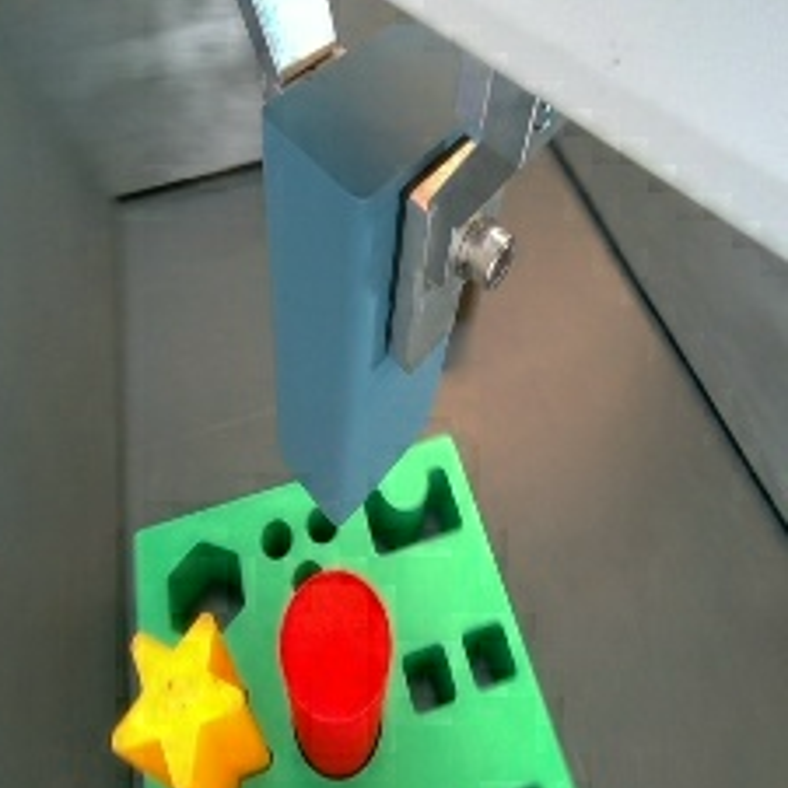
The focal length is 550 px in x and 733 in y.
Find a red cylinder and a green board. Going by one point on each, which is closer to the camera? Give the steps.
Red cylinder: at (334, 632), depth ≈ 24.1 cm
Green board: at (467, 744), depth ≈ 31.0 cm
Compare the depths: 24.1 < 31.0
Answer: red cylinder
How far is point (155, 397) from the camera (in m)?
0.485
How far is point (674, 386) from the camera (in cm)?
47.9
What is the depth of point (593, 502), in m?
0.431
